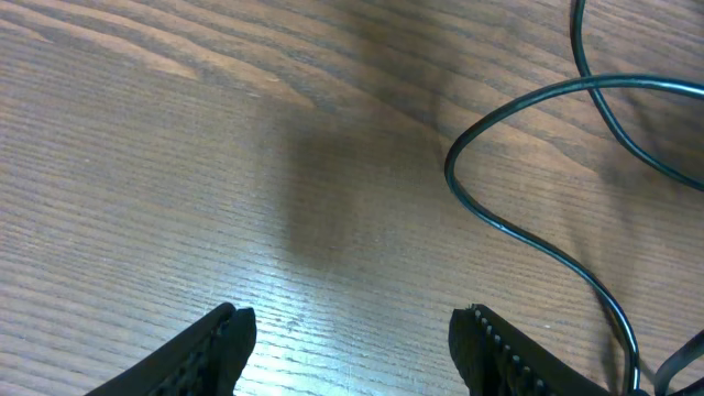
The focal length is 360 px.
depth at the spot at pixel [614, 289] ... 0.193m
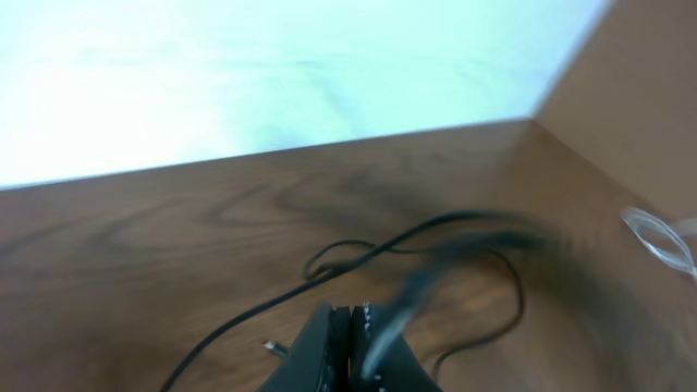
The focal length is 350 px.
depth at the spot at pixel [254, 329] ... 0.344m
